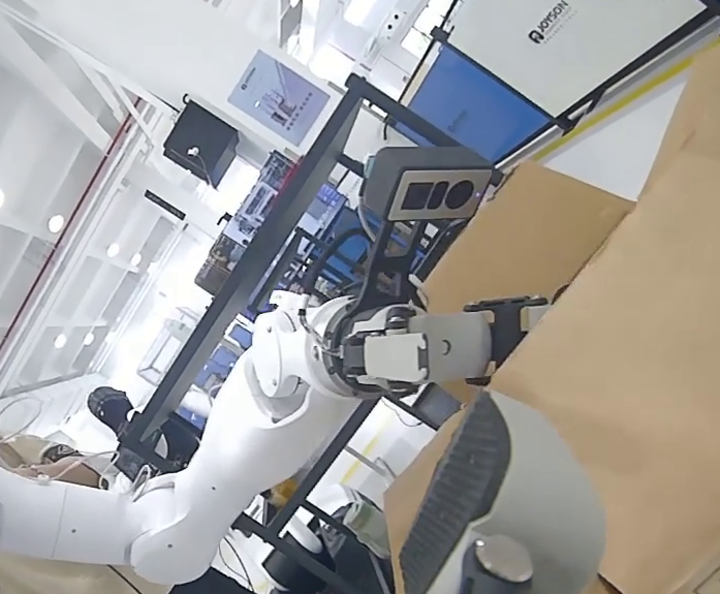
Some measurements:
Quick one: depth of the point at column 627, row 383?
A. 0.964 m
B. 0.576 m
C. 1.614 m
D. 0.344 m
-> D
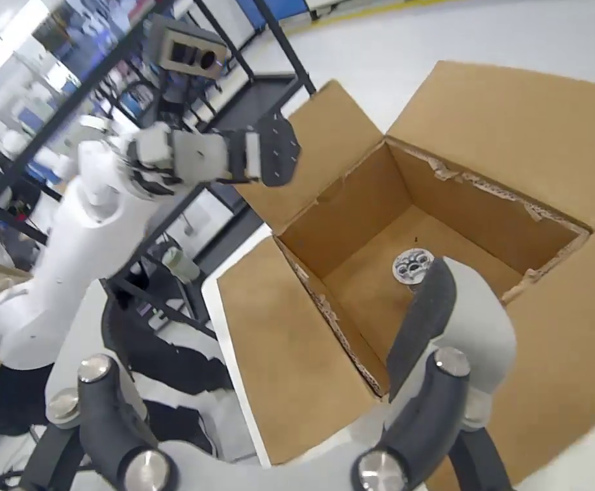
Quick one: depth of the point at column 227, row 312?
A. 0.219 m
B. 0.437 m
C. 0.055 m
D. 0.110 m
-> B
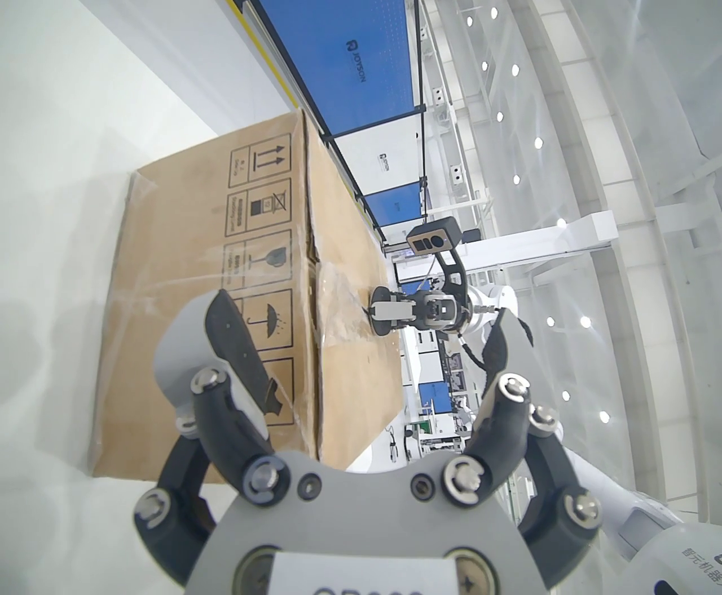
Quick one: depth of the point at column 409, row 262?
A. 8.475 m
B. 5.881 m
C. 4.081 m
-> B
